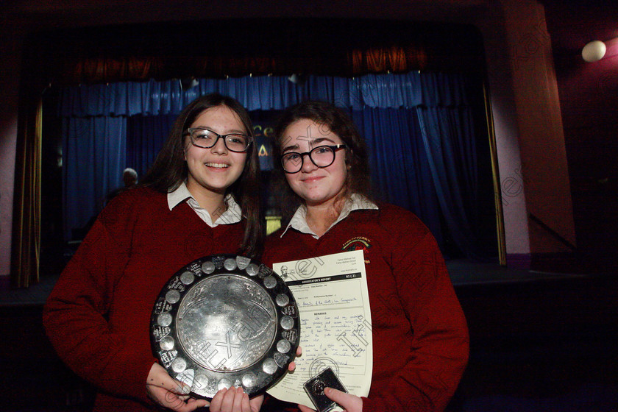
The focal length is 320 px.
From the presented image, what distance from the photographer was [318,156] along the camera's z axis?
128 cm

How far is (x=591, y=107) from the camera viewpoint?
2.17 metres

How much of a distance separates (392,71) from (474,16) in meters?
1.16

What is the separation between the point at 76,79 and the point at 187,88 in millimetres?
1910

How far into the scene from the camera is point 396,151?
557 centimetres

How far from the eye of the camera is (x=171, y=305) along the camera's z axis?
3.28 feet

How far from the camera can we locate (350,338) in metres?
1.07

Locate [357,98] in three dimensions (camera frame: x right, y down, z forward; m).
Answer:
(0.75, -1.64, 4.93)

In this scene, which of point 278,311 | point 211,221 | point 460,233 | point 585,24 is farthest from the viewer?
point 460,233

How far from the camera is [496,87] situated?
113 inches

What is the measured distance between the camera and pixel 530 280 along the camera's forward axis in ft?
7.41

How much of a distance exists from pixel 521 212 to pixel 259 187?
2261 millimetres

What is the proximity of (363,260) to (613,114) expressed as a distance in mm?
2245

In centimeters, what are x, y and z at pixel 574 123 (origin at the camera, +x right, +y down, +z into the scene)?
(183, -57, 222)

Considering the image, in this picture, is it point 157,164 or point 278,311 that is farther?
point 157,164

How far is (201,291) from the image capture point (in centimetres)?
104

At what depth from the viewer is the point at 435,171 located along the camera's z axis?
5.03 m

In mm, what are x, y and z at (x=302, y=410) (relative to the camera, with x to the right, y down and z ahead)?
(-20, 656, 1034)

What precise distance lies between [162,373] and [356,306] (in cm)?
64

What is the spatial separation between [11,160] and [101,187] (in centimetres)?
146

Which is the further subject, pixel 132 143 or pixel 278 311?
pixel 132 143

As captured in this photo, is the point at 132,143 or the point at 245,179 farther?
the point at 132,143

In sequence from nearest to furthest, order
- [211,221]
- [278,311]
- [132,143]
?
[278,311], [211,221], [132,143]
